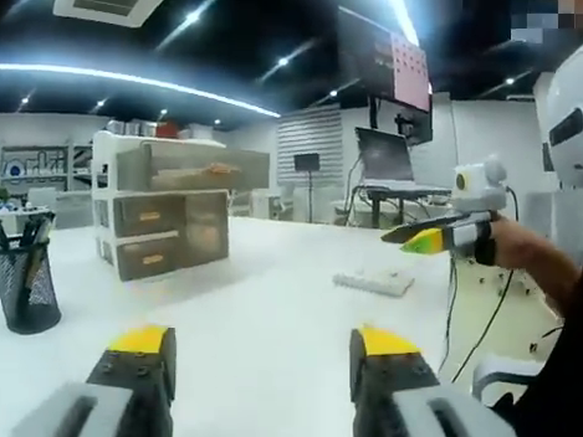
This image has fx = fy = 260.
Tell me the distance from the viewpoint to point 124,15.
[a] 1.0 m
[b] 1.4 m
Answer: b
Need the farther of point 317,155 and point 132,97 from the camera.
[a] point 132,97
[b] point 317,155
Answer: b
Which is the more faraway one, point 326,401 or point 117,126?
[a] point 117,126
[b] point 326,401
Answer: a
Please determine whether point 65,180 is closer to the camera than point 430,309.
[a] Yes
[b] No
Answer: b
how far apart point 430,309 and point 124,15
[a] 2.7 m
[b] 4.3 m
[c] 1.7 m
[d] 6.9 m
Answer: a
